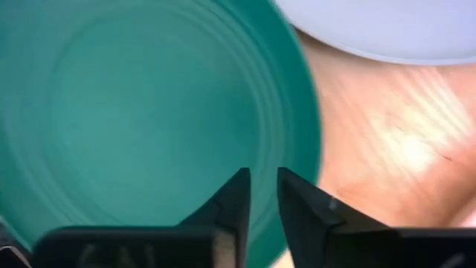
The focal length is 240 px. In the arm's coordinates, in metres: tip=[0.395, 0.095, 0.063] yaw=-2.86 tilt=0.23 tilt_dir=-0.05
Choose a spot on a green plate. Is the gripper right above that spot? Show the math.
Green plate: at (149, 126)
Spot straight below the gripper: (273, 140)
Error right in the picture ≈ -0.088 m
Error up in the picture ≈ 0.006 m
Picture right, in the arm's axes = (cos(yaw), sin(yaw)) = (cos(-2.86), sin(-2.86)) = (-0.961, -0.278)
Picture up, in the arm's axes = (-sin(yaw), cos(yaw)) = (0.278, -0.961)
Move = error right * picture right + error up * picture up = -0.088 * (-0.961, -0.278) + 0.006 * (0.278, -0.961) = (0.086, 0.019) m
Target = tip + move = (0.395, 0.095) + (0.086, 0.019) = (0.481, 0.114) m
Length of the move = sqrt(0.086^2 + 0.019^2) = 0.088 m
Lined up (within 0.02 m)? 0.088 >= 0.02, so no
